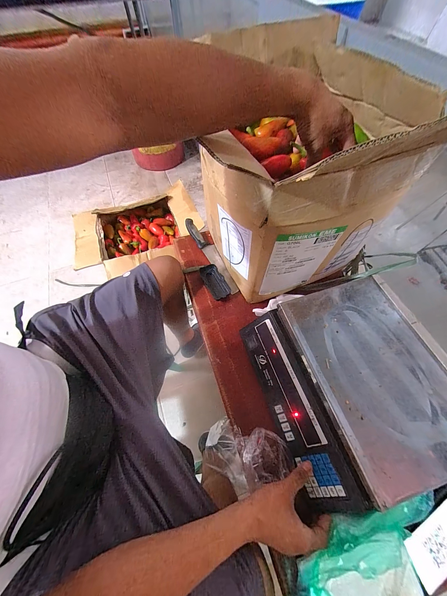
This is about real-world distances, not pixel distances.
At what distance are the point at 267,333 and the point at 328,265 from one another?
21.9cm

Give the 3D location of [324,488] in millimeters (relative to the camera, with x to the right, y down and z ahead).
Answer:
(168, 316, 354)

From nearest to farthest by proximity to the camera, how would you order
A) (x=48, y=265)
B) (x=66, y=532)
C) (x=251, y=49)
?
(x=66, y=532), (x=251, y=49), (x=48, y=265)

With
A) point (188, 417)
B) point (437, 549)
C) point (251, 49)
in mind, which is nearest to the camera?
point (437, 549)

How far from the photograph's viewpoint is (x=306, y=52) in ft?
1.47

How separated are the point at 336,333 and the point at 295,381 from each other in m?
0.12

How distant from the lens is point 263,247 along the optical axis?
39.8 cm

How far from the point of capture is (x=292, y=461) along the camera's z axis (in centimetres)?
38.6

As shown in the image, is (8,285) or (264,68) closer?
(264,68)

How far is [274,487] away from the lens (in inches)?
13.26

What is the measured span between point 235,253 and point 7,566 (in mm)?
581

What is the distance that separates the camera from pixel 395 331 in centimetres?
41.6

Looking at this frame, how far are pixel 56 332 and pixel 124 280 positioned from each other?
0.546 ft

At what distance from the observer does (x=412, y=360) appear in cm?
39.0

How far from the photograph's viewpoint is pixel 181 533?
289 mm

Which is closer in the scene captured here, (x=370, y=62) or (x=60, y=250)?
(x=370, y=62)

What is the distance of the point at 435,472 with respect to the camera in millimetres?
313

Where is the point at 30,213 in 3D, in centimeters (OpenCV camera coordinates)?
(-131.8, -57.8, 145.1)

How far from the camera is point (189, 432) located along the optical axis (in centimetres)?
81.0

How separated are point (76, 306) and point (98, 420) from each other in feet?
0.79

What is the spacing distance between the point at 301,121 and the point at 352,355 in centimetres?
39.6

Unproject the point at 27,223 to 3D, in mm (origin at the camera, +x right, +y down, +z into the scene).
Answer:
(-1290, -487, 1403)

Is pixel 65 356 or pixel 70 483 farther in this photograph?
pixel 65 356
